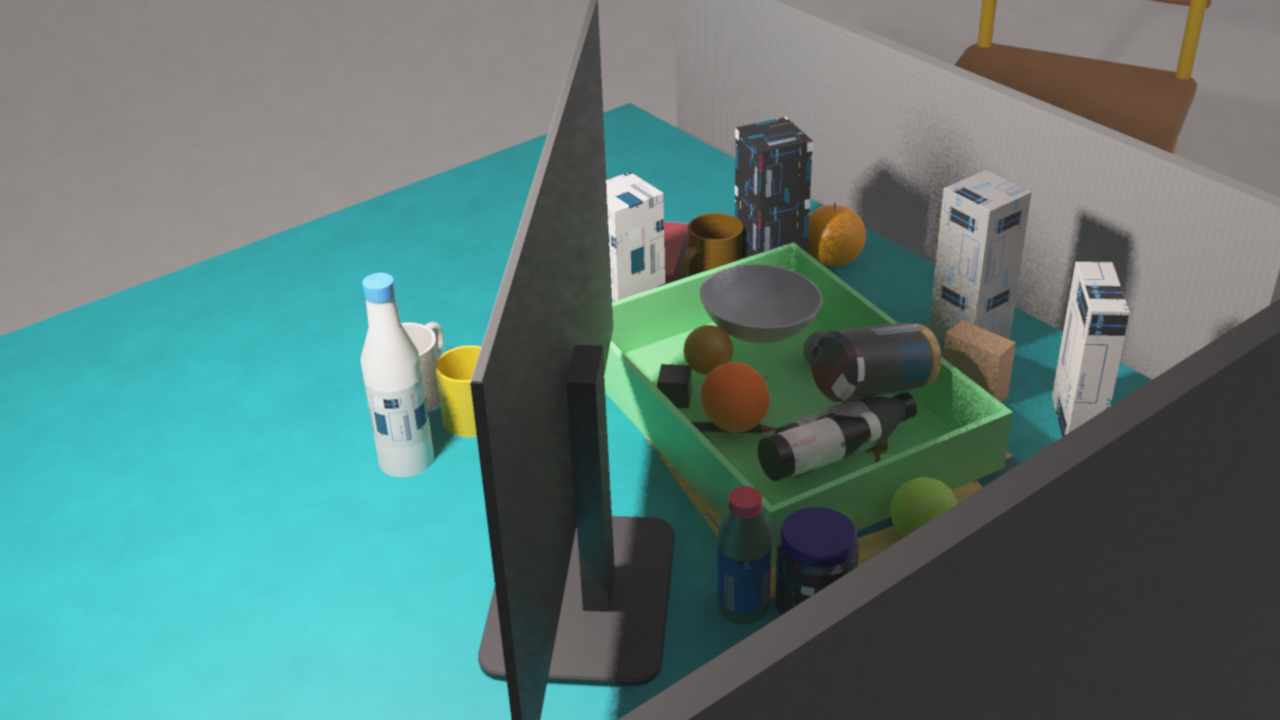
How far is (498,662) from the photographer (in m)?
1.301

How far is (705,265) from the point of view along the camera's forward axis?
5.852 ft

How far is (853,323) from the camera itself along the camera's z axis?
5.516 ft

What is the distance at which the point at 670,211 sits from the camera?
6.503 feet

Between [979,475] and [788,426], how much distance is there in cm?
21.0

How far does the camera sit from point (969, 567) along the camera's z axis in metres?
0.745

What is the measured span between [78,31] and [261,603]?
3333 millimetres

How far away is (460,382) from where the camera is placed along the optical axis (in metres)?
1.542

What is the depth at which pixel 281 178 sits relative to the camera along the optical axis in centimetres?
342.7

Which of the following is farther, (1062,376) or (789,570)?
(1062,376)

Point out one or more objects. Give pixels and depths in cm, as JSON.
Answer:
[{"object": "ball", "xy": [707, 348], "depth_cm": 157.8}, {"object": "bottle", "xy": [816, 444], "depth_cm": 142.2}]

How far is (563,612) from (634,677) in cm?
10.7

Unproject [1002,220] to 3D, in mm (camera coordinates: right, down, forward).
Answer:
(399, -153, 1566)

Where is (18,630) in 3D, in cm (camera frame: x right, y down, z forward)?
(-59.6, 25.9, 136.5)

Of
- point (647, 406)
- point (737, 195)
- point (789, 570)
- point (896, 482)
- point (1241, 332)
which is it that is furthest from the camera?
point (737, 195)

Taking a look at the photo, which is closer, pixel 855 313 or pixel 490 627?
pixel 490 627

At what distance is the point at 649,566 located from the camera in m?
1.397

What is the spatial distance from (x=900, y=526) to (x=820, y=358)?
20.2 cm
